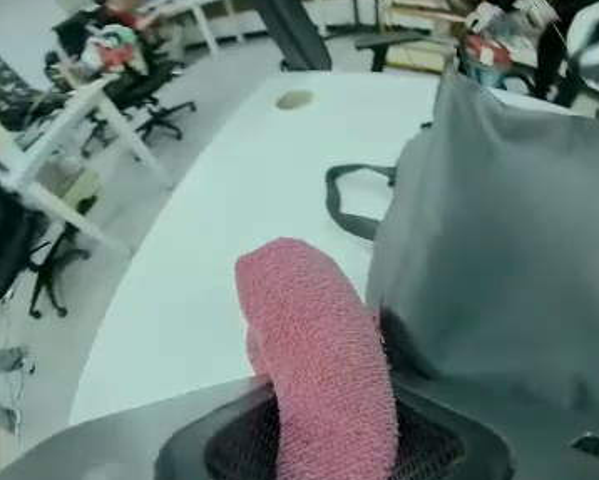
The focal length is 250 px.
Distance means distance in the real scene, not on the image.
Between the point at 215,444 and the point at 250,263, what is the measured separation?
6.7 cm

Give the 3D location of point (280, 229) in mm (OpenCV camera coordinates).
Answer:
(-19, -10, 247)

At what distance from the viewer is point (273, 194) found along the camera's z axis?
27.1 centimetres

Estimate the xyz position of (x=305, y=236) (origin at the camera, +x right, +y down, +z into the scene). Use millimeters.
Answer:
(5, -3, 237)

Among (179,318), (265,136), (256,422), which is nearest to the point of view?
(256,422)

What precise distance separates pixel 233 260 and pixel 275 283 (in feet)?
0.508

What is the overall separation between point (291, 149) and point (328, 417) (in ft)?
0.942

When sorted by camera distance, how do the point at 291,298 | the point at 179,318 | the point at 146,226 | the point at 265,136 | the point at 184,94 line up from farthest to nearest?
the point at 184,94 > the point at 146,226 > the point at 265,136 > the point at 179,318 > the point at 291,298

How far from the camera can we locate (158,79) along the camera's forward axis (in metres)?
1.553

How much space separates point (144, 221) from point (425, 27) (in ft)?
8.943

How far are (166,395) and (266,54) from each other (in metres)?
2.960

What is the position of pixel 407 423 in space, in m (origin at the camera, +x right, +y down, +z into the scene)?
(0.031, 0.054, 0.060)

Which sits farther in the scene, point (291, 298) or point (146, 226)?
point (146, 226)

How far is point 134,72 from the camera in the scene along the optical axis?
152.4 centimetres

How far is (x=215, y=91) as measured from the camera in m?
2.130

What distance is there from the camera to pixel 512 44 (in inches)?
50.46

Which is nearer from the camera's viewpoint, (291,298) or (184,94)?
(291,298)

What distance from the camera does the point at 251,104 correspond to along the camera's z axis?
376 millimetres

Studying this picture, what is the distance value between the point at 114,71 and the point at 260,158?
76.63 inches

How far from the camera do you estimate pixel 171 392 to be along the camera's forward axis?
0.191 metres

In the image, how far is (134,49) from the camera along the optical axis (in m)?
1.452

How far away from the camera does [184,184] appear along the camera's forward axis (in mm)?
316

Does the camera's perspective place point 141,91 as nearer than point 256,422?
No
